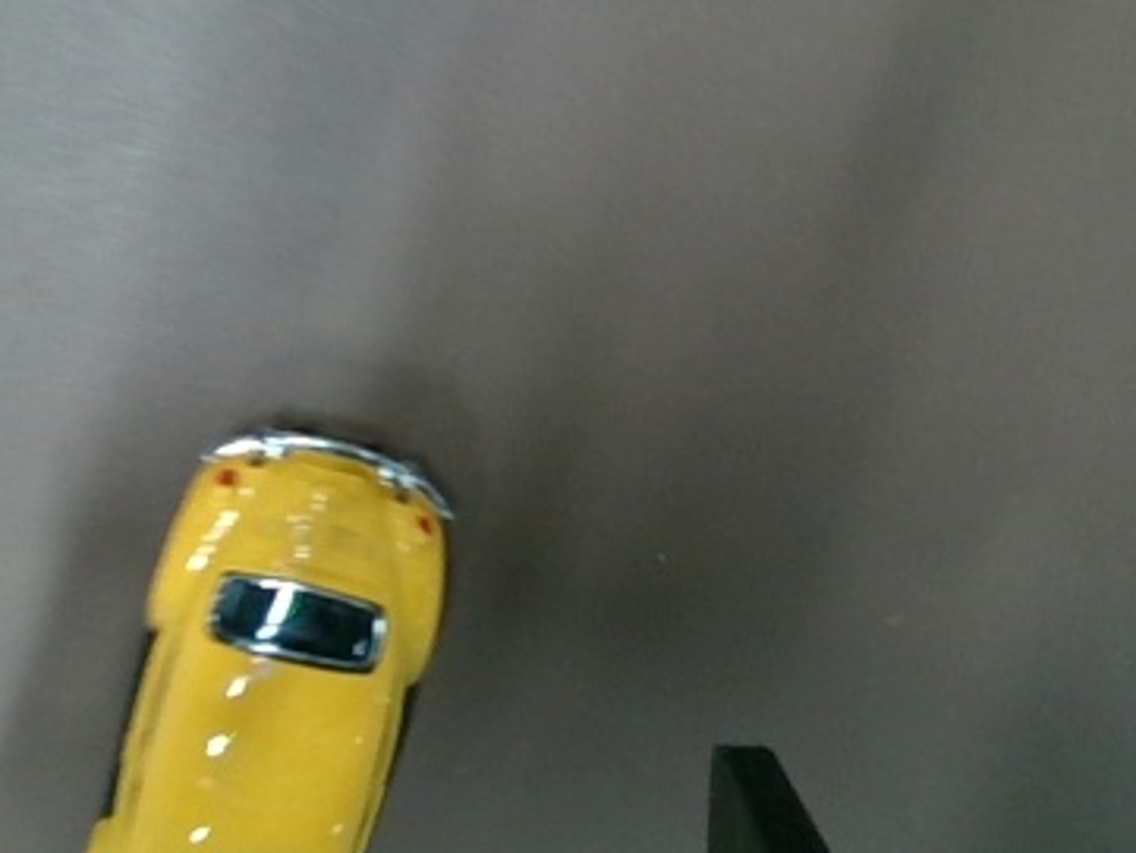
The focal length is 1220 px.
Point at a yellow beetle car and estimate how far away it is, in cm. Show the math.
Location: (300, 574)
Endpoints: (136, 707), (389, 772)
Size in pixels = √((389 - 136)² + (772 - 707)²) = 261 px
Actual size ≈ 3.7 cm
Depth = focal length · actual size / size in pixels = 1220 · 3.7 / 261 = 17.3 cm
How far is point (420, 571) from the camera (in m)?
0.18
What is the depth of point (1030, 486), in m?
0.21
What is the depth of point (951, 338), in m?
0.21
